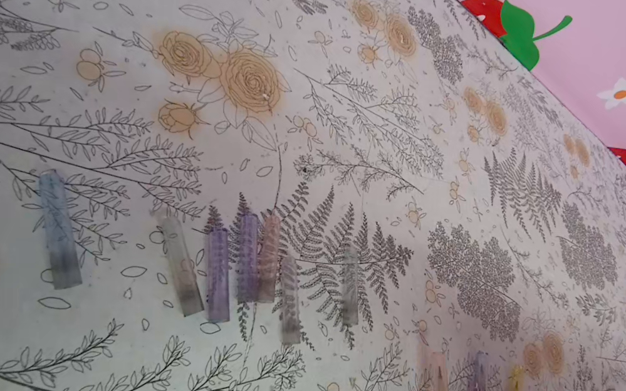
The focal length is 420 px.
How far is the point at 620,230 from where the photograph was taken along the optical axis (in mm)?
545

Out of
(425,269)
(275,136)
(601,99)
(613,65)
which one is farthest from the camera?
(601,99)

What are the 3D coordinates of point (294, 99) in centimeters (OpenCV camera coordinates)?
(-1.0, -6.2, 30.0)

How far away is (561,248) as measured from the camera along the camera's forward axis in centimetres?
44.0

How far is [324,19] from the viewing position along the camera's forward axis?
13.30 inches

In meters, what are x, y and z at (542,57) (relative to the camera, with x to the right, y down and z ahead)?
(0.316, -0.178, 0.533)

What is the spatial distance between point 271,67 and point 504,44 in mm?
387

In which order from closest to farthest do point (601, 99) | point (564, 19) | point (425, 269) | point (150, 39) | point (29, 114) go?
point (29, 114), point (150, 39), point (425, 269), point (564, 19), point (601, 99)

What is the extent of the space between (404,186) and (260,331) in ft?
0.517

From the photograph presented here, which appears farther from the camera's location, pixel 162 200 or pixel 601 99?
pixel 601 99

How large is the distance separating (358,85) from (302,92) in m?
0.056

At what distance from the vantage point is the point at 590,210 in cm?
50.7

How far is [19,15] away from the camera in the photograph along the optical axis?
0.227 meters

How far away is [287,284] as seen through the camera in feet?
0.845

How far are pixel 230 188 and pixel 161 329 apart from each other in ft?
0.258

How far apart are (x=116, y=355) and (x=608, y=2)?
0.575 metres

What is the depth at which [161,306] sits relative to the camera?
221mm

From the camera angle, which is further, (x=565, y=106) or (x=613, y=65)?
(x=565, y=106)

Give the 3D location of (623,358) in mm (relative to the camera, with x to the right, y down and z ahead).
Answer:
(376, 185, 451)

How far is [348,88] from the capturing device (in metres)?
0.331

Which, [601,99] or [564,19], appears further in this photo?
[601,99]

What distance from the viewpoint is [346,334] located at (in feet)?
0.878

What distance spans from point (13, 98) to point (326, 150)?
0.168m
